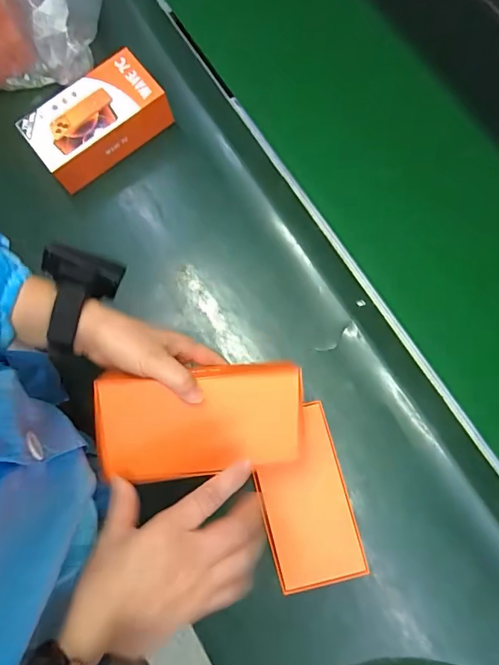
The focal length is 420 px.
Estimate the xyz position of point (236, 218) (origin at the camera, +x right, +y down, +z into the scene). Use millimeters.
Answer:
(-17, -158, 589)

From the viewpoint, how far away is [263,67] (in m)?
1.16

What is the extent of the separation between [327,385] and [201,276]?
23.2cm

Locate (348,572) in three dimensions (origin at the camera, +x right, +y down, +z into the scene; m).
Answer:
(0.102, 0.246, 0.419)

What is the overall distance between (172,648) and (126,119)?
4.262 ft

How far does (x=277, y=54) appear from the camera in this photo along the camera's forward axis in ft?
3.61

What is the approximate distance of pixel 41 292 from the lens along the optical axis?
0.36 m

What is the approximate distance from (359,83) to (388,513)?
3.101 ft

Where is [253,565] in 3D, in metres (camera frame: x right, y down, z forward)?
(0.003, 0.169, 0.299)

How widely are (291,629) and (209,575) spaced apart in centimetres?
25.9

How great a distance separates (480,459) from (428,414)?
7.9 cm

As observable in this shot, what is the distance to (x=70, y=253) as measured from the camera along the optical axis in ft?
1.25

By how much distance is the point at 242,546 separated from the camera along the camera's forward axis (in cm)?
29.2

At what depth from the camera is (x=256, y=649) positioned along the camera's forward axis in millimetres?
458

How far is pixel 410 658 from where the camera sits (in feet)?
1.45

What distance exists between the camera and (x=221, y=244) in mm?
595

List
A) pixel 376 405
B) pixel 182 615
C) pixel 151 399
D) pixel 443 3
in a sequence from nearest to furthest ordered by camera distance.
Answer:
pixel 182 615, pixel 151 399, pixel 376 405, pixel 443 3

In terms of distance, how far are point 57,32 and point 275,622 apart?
2.495 ft

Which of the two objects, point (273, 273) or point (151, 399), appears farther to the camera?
point (273, 273)

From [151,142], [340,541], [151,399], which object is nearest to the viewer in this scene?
[151,399]

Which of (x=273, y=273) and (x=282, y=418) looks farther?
(x=273, y=273)

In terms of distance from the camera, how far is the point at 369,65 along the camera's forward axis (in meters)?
0.91
